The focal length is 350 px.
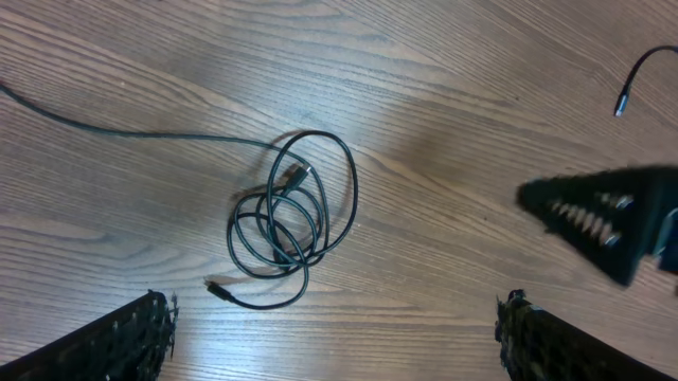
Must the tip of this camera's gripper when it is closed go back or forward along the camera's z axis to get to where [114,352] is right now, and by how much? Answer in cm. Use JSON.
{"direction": "back", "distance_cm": 2.1}

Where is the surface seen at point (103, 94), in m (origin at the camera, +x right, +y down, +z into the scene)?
(-0.210, -0.086, 0.303)

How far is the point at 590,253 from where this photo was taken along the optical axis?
0.194 meters

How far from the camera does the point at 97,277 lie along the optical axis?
0.328m

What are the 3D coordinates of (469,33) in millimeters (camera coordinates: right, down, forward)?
(150, -183, 396)

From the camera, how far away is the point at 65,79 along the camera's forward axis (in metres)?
0.293

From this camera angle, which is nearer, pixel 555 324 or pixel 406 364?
pixel 555 324

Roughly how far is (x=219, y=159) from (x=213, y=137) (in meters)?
0.022

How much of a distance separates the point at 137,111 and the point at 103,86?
1.30 inches

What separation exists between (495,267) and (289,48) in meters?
0.383

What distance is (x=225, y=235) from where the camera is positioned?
1.171ft

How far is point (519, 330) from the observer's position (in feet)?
0.289

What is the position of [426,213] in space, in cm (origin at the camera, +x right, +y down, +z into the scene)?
(10.5, 2.7, 42.2)

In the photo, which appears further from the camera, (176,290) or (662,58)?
(662,58)

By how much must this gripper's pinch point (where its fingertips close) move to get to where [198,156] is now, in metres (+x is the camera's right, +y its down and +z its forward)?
(-0.137, -0.068, 0.240)

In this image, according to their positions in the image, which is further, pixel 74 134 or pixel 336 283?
pixel 336 283

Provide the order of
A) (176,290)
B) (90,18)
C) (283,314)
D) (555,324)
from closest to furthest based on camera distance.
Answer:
(555,324), (90,18), (176,290), (283,314)

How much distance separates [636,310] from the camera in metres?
0.577

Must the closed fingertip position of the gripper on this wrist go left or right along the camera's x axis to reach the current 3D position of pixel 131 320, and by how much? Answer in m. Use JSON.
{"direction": "left", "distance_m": 0.047}

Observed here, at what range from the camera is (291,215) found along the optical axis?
373 mm

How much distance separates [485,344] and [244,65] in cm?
48.4

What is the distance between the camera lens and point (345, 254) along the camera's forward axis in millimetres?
401

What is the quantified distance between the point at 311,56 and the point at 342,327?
31.2 cm

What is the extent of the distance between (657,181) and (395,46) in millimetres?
273

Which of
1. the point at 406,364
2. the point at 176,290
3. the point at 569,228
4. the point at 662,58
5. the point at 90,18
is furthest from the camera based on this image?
the point at 662,58

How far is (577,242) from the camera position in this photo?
0.659 feet

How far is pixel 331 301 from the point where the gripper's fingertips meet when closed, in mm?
326
